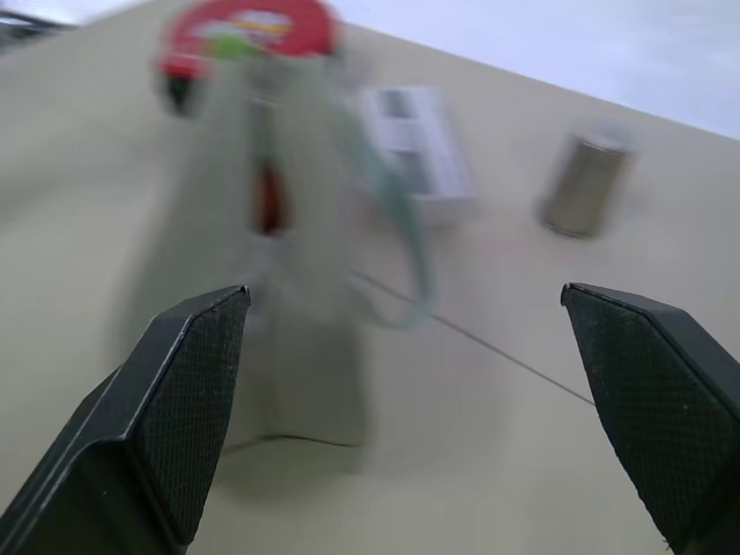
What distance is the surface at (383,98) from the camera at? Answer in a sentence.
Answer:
The surface at (383,98) appears at a camera distance of 49.5 centimeters.
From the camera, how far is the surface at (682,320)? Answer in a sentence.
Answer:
The z-distance from the camera to the surface at (682,320) is 7.3 centimeters.
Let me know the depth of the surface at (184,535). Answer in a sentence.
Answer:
Measured from the camera, the surface at (184,535) is 6.6 centimeters away.
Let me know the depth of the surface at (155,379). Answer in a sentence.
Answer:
From the viewpoint of this photo, the surface at (155,379) is 6.2 centimeters away.
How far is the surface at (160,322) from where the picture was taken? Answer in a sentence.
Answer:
The estimated depth of the surface at (160,322) from the camera is 7.5 centimeters.
